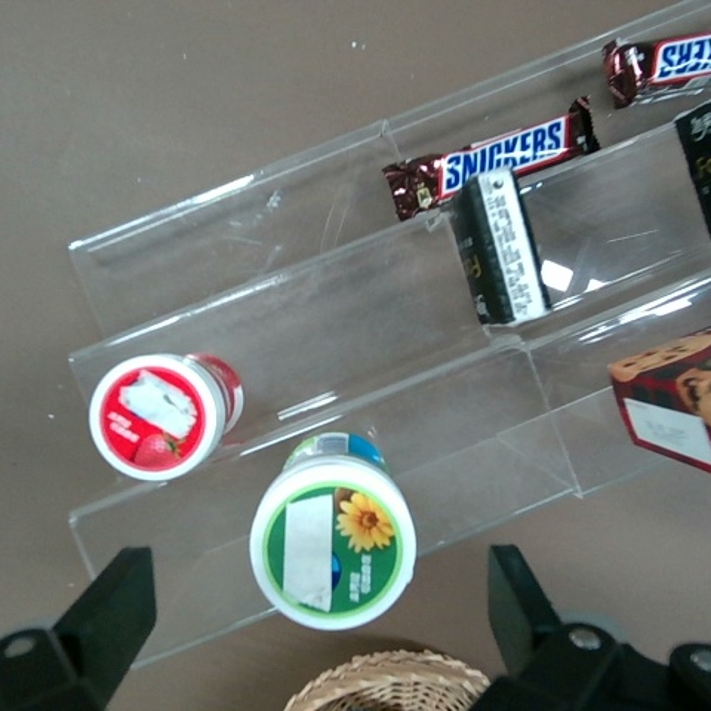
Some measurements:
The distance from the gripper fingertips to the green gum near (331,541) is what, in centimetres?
around 2.9 centimetres

